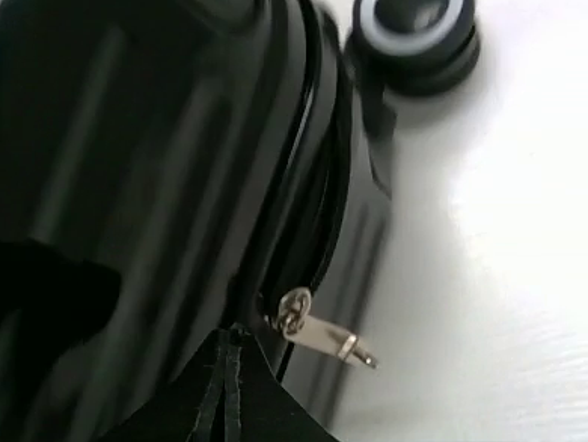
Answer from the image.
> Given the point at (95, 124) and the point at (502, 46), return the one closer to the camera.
The point at (95, 124).
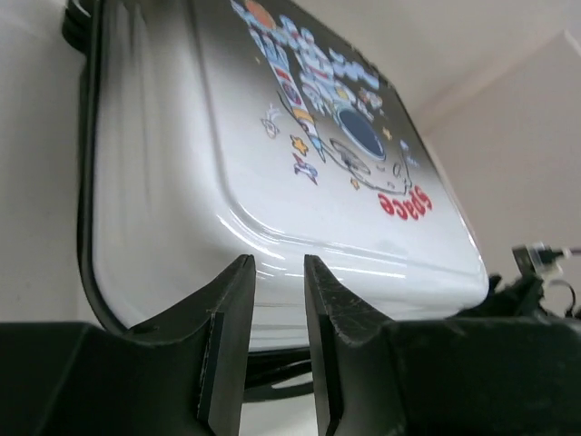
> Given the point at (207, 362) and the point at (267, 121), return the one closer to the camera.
The point at (207, 362).
